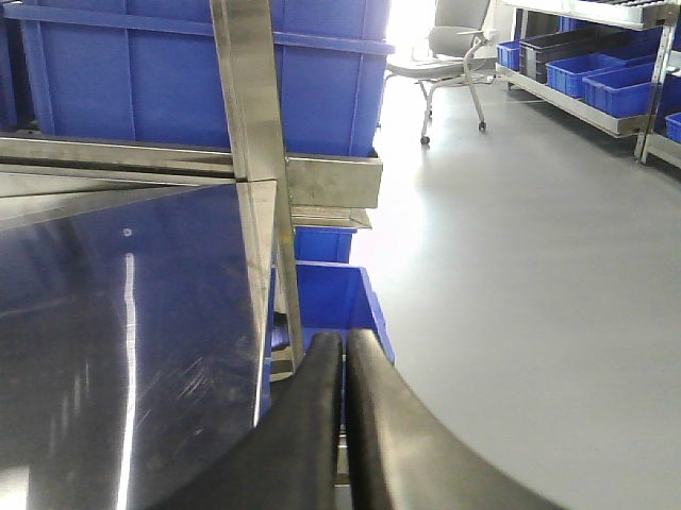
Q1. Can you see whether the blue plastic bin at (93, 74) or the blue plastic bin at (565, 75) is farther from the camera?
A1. blue plastic bin at (565, 75)

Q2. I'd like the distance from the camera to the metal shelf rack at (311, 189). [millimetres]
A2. 743

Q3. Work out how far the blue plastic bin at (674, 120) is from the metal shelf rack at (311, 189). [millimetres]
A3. 2567

